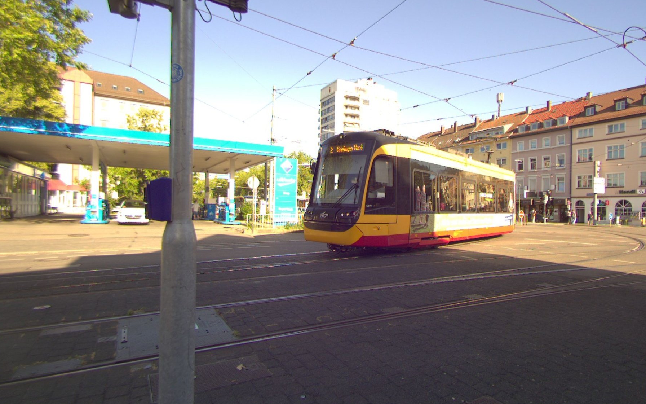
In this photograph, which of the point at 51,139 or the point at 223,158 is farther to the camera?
the point at 223,158

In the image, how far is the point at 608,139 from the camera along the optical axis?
4916 cm

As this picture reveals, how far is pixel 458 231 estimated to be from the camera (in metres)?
13.0

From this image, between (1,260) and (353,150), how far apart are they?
9163 mm

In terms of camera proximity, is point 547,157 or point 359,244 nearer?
point 359,244

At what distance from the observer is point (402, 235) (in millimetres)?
10136

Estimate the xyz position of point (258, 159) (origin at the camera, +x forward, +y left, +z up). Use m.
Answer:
(27.72, 5.00, 3.16)

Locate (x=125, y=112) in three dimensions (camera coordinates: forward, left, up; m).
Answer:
(51.13, 27.74, 12.21)

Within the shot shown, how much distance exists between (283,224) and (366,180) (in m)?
9.04

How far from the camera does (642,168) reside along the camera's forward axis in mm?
45829

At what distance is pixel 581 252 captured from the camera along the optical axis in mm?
10782

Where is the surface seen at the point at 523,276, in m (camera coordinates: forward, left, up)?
(6.91, -3.98, -1.42)

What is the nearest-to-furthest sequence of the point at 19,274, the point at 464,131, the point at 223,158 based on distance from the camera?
the point at 19,274, the point at 223,158, the point at 464,131

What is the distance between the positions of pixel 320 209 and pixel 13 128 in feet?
55.9

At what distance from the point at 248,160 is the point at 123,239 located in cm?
1533

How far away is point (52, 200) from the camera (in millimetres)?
47432

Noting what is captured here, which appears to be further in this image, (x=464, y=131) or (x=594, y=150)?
(x=464, y=131)

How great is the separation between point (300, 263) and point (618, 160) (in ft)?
190

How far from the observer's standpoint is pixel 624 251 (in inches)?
438

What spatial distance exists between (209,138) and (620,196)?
54810mm

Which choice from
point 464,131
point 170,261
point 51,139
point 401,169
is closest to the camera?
point 170,261

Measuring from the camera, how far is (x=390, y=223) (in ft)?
32.0

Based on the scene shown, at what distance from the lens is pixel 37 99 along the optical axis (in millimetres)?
44571
